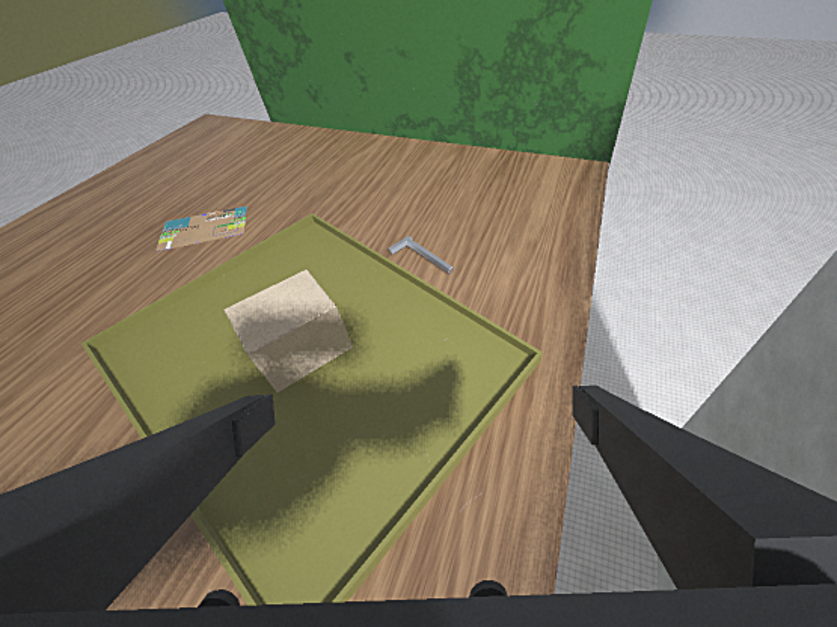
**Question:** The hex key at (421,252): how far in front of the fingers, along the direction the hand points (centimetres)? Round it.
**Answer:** Looks like 25 centimetres.

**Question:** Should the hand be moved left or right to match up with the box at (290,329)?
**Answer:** For the box at (290,329), it's left.

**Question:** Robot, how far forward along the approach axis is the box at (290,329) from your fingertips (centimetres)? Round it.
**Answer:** Looks like 12 centimetres.

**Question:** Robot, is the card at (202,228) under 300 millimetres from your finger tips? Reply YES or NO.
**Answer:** NO

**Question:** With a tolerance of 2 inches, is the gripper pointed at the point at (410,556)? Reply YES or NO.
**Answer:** NO

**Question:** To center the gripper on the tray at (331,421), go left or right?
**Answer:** It's left for the tray at (331,421).

